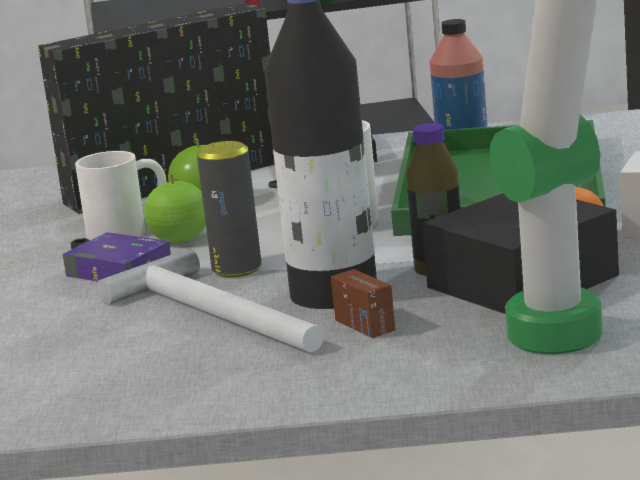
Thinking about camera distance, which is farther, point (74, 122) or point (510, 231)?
point (74, 122)

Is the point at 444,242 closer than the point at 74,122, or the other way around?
the point at 444,242

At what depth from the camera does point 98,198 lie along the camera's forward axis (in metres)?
1.856

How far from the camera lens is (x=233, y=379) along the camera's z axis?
1.485m

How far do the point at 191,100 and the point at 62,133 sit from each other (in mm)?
164

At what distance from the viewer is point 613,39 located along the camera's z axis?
5302mm

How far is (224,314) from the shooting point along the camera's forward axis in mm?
1604

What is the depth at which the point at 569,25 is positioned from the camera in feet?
4.433

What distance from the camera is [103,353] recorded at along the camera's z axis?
1.572 meters

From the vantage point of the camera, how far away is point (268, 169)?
208.4 cm

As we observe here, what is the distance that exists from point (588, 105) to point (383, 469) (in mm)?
2485

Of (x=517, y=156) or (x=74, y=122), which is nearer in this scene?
(x=517, y=156)

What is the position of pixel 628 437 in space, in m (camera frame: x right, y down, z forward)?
(0.587, 0.376, 3.176)

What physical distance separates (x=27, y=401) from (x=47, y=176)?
71.2 cm

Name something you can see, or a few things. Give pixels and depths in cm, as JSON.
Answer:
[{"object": "hammer", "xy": [207, 299], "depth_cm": 162.3}, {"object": "box", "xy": [363, 303], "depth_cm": 153.7}]

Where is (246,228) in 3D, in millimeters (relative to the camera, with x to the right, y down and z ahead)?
(-75, -12, 1714)

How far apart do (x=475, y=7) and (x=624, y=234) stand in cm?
356.2

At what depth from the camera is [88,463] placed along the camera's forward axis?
139.5cm
